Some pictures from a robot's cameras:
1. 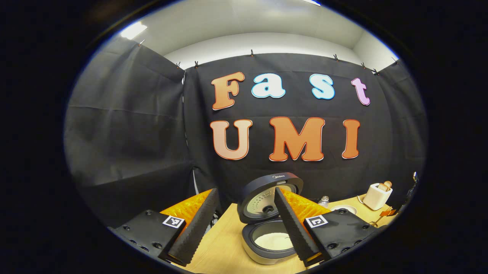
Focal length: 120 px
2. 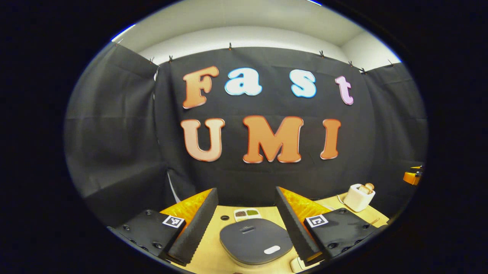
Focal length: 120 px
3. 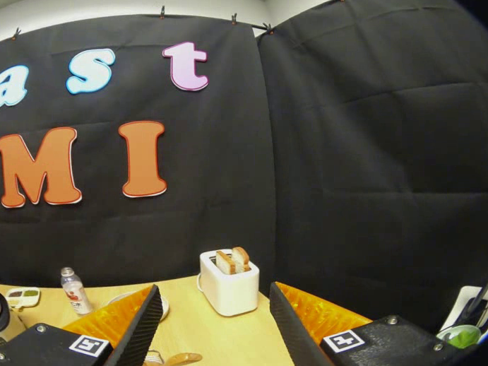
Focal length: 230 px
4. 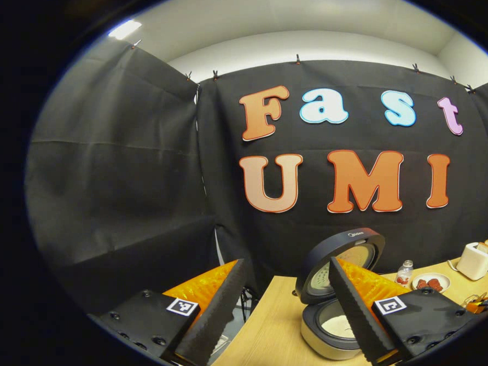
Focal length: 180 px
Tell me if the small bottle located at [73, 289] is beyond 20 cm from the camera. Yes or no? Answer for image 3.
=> yes
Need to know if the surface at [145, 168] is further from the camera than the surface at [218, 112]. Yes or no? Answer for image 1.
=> no
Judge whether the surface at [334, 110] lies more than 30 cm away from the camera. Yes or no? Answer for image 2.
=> yes
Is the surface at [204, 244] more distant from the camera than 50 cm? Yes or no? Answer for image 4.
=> yes
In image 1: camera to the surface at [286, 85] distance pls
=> The depth at the surface at [286, 85] is 72.1 cm.
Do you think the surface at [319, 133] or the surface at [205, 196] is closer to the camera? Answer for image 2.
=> Between the surface at [205, 196] and the surface at [319, 133], the nearer to the camera turns out to be the surface at [205, 196].
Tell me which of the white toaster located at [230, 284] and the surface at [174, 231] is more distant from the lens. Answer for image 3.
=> In terms of distance to the camera, between the white toaster located at [230, 284] and the surface at [174, 231] the larger belongs to the surface at [174, 231].
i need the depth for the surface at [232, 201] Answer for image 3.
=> The depth of the surface at [232, 201] is 93.5 cm.
